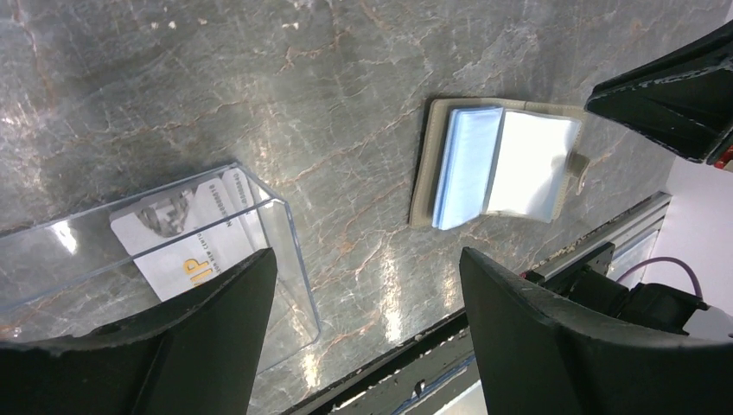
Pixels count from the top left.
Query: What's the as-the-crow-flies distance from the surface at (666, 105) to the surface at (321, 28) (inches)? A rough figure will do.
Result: About 9 in apart.
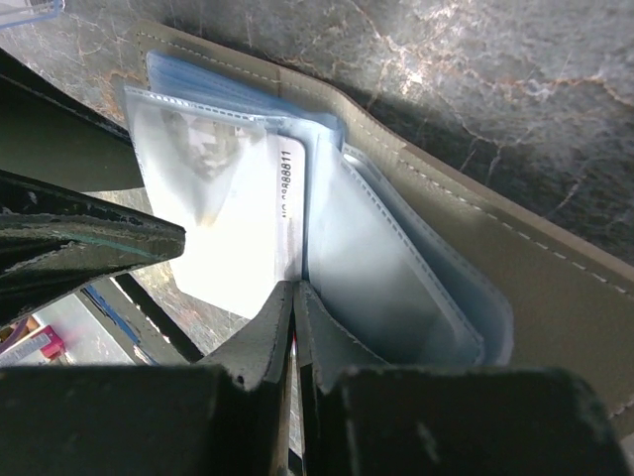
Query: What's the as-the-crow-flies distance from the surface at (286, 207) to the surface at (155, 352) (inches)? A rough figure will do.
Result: About 10 in apart.
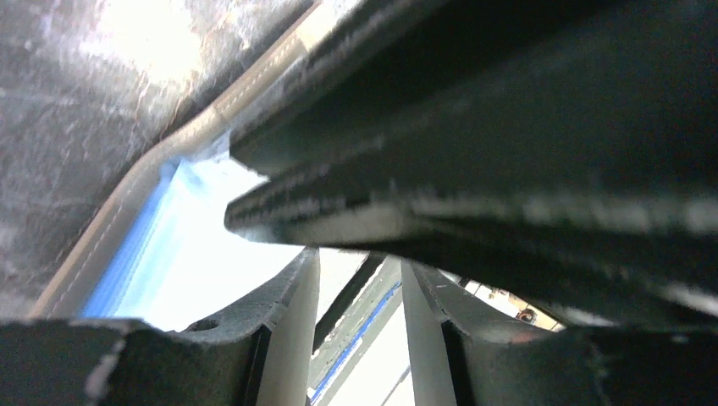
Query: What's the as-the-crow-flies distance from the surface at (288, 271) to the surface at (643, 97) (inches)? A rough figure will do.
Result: About 4 in apart.
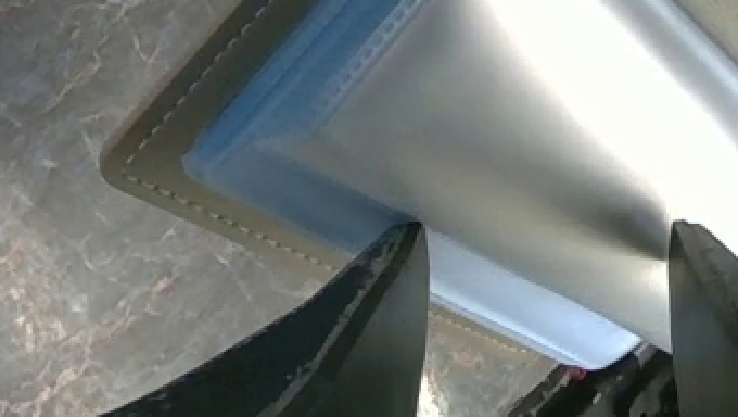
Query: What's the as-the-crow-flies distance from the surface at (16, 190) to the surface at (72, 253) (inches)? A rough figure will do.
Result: About 1 in apart.
